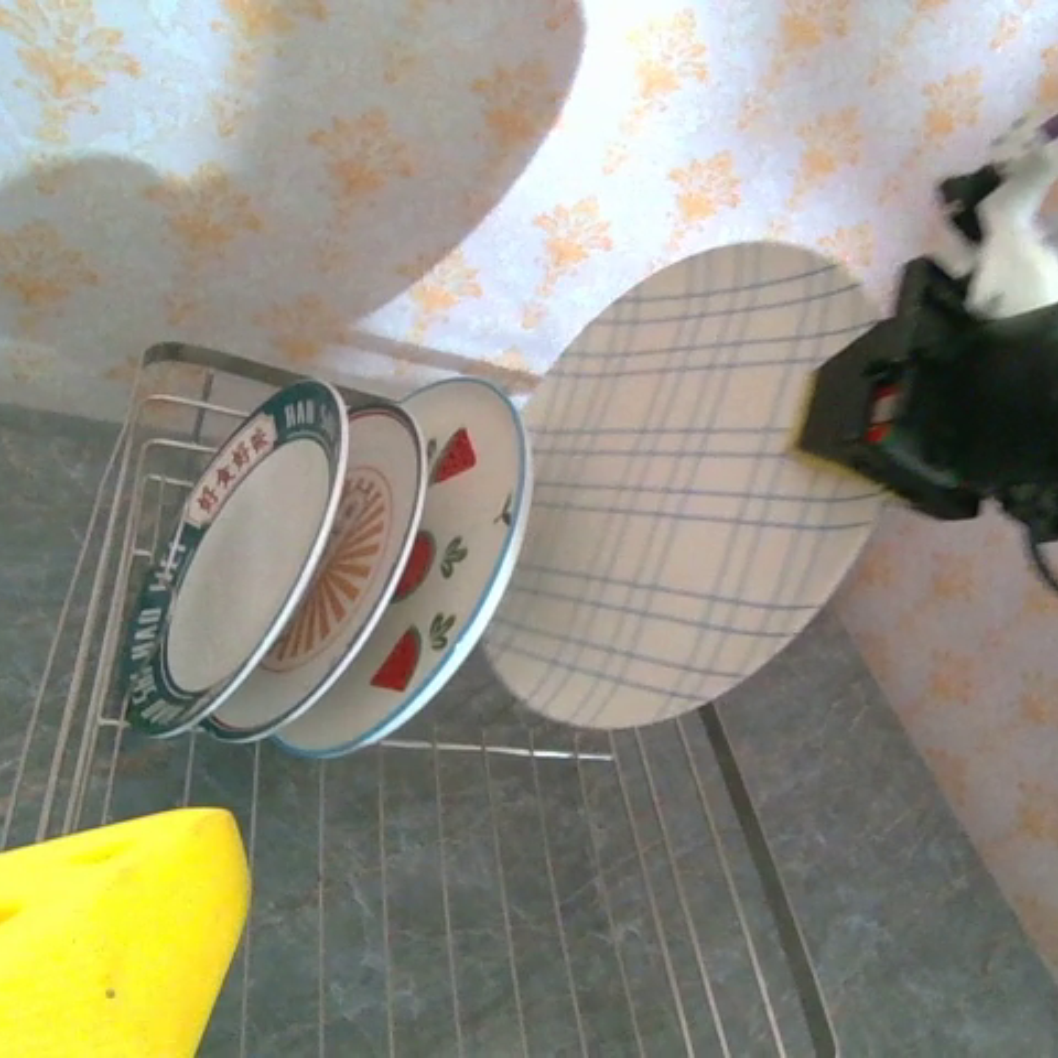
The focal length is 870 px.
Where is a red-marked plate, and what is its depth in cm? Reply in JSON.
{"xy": [455, 554], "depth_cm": 41.4}
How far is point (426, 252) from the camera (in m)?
0.553
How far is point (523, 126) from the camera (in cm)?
51.7
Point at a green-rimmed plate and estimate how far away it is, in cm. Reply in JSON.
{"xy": [232, 563], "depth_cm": 43.0}
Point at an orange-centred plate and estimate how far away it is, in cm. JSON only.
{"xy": [358, 578], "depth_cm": 37.9}
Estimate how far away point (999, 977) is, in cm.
61.3
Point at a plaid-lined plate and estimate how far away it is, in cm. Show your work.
Pixel: (693, 508)
Opposite edges: (659, 721), (741, 243)
Apparent size = sqrt((741 - 659)^2 + (721 - 243)^2) = 485 px
True size ≈ 21.9 cm
Distance from the camera = focal length * true size / apparent size = 870 * 21.9 / 485 = 39.3 cm
